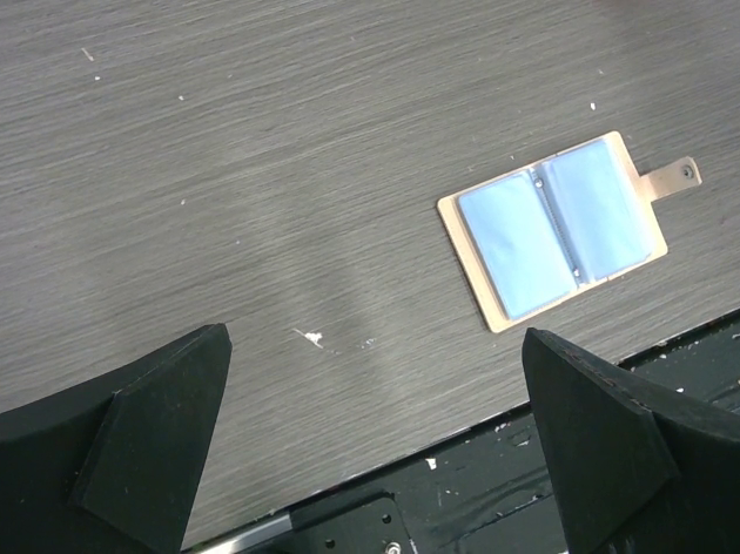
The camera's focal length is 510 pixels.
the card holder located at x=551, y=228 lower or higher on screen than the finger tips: higher
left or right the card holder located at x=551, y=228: right
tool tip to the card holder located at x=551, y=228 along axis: 18.2 centimeters
